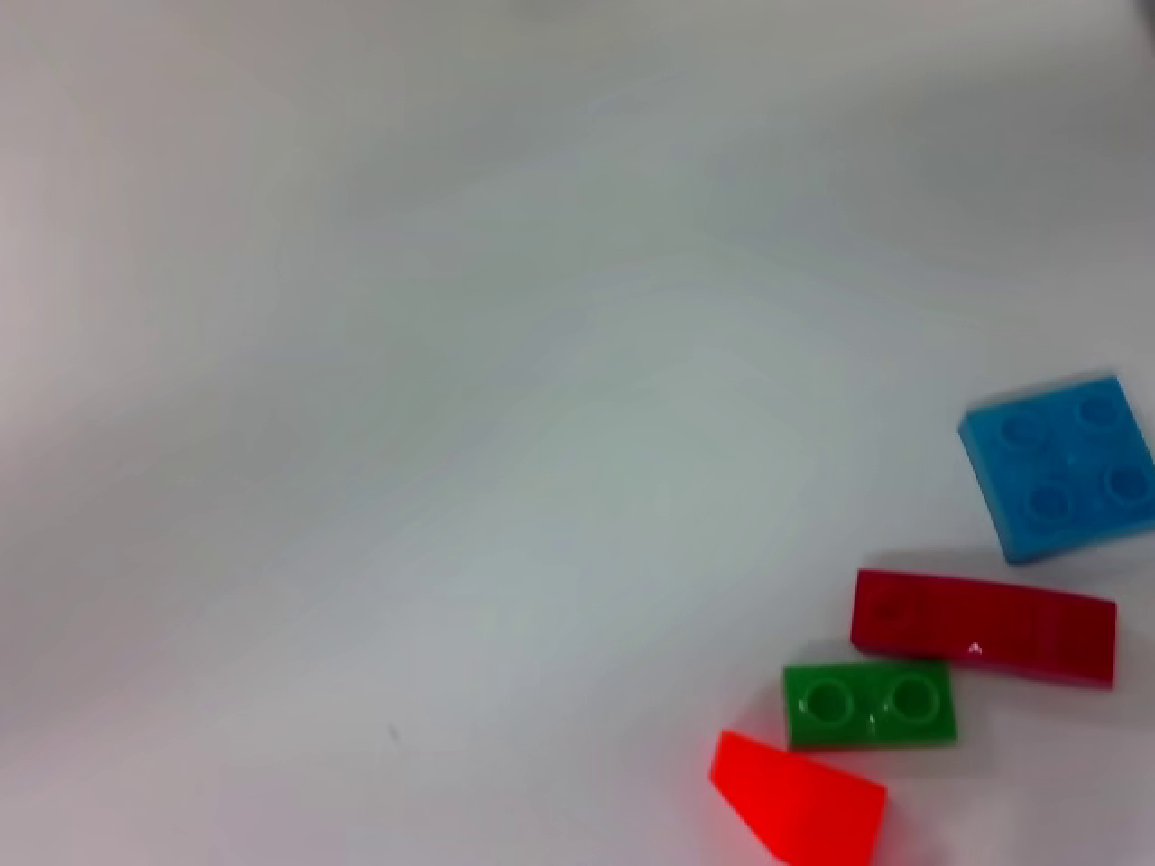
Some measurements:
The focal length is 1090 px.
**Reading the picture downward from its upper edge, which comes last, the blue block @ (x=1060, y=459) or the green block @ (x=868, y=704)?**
the green block

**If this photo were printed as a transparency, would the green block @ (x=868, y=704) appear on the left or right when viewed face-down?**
left

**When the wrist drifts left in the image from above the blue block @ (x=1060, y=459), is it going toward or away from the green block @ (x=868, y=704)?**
toward

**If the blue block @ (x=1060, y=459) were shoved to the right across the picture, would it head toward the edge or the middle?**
the edge

